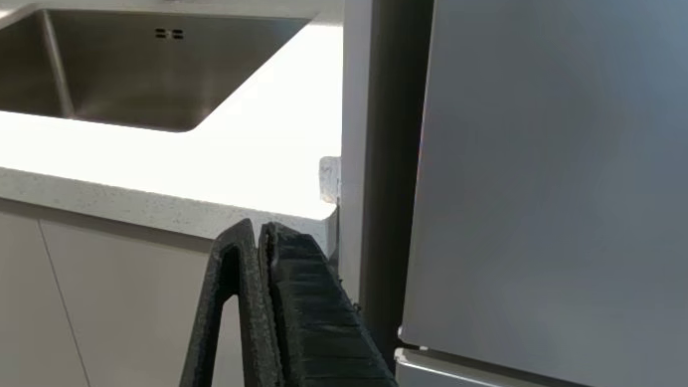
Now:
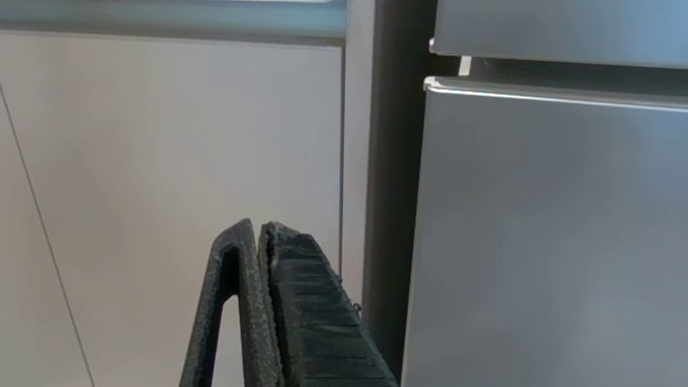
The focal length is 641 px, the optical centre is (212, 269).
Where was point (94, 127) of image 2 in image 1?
[130, 299]
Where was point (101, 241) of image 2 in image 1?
[131, 376]
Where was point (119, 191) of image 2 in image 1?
[148, 344]
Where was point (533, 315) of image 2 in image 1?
out of view
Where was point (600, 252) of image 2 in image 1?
out of view
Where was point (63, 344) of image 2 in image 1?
out of view
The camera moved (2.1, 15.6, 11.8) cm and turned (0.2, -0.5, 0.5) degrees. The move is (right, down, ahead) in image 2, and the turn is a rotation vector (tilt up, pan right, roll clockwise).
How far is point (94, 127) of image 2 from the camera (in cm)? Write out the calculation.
In image 1: (130, 299)
Lens distortion: small
Without the rotation = (130, 299) rotated by (-0.2, 0.5, -0.5) degrees = (136, 302)
Parallax in y = 302 - 127 = 175 px
Pixels from centre = 302 - 269 = 33 px
Depth = (focal length * move down - pixels from centre * move ahead) / parallax = (641 * 15.6 - 33 * 11.8) / 175 = (9999.6 - 389.4) / 175 = 9610.2 / 175 = 54.9 cm
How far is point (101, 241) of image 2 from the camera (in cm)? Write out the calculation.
In image 1: (131, 376)
Lens distortion: small
Without the rotation = (131, 376) rotated by (-0.2, 0.5, -0.5) degrees = (138, 379)
Parallax in y = 379 - 241 = 138 px
Pixels from centre = 379 - 269 = 110 px
Depth = (focal length * move down - pixels from centre * move ahead) / parallax = (641 * 15.6 - 110 * 11.8) / 138 = (9999.6 - 1298) / 138 = 8701.6 / 138 = 63.1 cm
